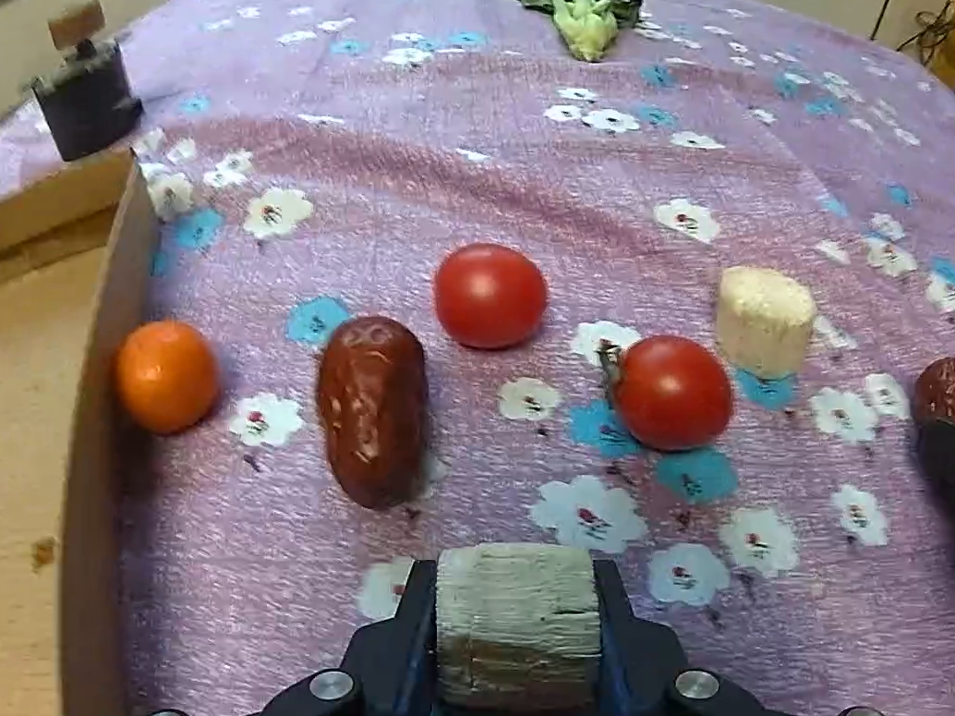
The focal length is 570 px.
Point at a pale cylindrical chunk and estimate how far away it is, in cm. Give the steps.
Position in the image: (517, 606)
Opposite edges: (437, 626), (598, 626)
Size in pixels = 598 − 437 = 161 px
Physical size ≈ 2.9 cm
Depth = focal length × physical size / size in pixels = 570 × 2.9 / 161 = 10.3 cm
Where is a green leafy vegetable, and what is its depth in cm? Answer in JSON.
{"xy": [588, 9], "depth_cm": 30.5}
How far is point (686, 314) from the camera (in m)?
0.182
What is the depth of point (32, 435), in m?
0.137
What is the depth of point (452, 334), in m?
0.162
